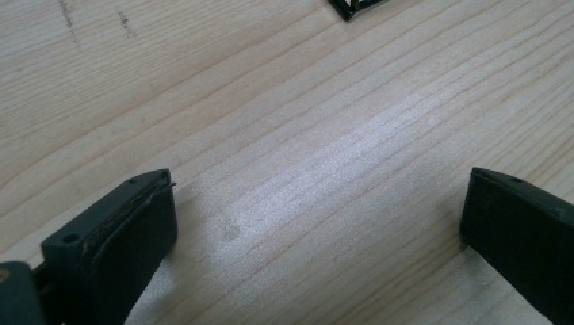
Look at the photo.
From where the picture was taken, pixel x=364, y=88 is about 0.116 meters away.
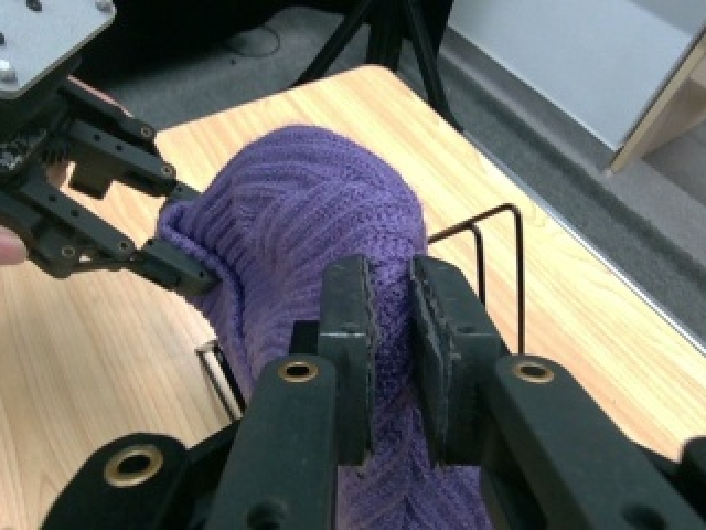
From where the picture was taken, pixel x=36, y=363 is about 0.346 meters away.
